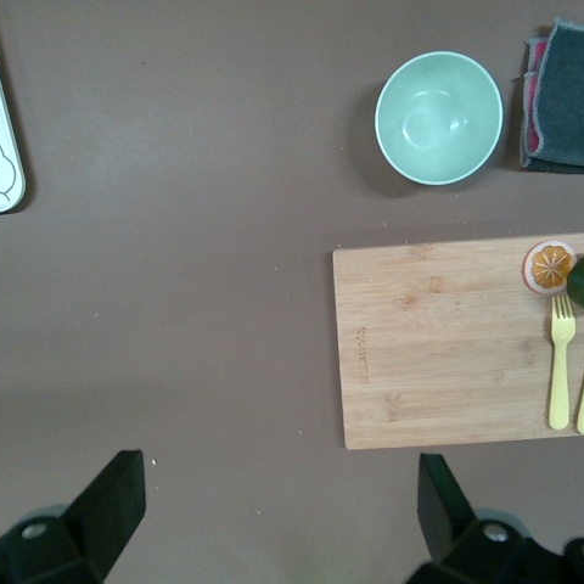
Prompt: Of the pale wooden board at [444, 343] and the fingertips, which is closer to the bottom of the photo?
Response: the fingertips

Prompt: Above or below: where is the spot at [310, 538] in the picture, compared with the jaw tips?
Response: below

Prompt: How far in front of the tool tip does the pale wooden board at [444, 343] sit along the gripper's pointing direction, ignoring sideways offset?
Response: 35.7 cm

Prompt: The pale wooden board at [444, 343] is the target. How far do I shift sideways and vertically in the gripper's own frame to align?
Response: right by 15.7 cm; down by 3.7 cm

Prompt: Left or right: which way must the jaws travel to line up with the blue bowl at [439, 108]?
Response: right

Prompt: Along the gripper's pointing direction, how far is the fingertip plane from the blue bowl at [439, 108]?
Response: 33.3 cm

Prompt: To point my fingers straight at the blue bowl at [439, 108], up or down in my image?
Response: up

